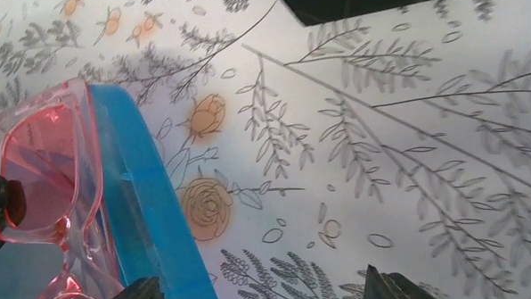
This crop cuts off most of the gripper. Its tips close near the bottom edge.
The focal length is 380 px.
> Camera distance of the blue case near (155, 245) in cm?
12.1 centimetres.
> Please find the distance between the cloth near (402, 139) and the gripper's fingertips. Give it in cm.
6.6 centimetres.
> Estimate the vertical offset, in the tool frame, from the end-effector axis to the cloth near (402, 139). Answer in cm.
2.5 centimetres up.
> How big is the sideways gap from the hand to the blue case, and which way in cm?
3.7 centimetres to the left.
